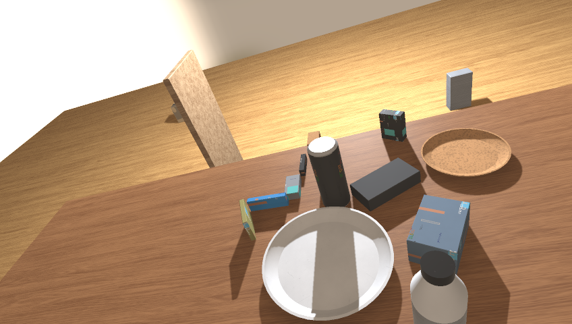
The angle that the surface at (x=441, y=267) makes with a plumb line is 90 degrees.
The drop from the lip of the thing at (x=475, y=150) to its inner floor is 0.011 m.
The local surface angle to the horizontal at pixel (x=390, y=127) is 90 degrees.
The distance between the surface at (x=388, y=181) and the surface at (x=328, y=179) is 0.115 m.
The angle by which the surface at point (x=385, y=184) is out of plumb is 90 degrees.
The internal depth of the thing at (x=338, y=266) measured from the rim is 0.015 m.
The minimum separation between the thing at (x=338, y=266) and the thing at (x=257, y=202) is 0.058 m.
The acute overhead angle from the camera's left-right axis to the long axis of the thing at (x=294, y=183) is 86 degrees.
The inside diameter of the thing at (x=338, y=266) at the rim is 0.197 m.
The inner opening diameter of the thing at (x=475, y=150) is 0.142 m.
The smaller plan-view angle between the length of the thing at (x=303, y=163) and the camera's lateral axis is 83 degrees.
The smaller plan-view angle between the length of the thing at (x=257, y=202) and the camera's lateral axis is 5 degrees.
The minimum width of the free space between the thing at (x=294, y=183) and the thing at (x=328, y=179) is 0.050 m.
